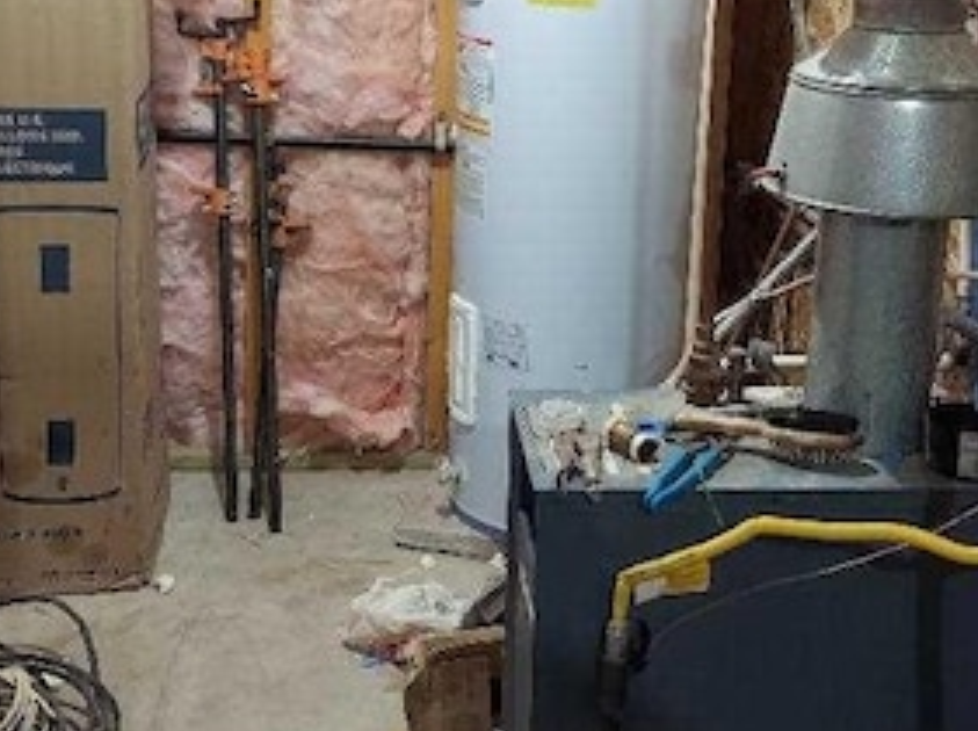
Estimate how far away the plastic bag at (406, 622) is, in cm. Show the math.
Edge pixels: (346, 615), (465, 615)
Real size ≈ 22.6 cm
Size in pixels = 465 - 346 = 119 px
Focal length ≈ 1480 px
Depth = focal length · real size / size in pixels = 1480 · 22.6 / 119 = 281.1 cm
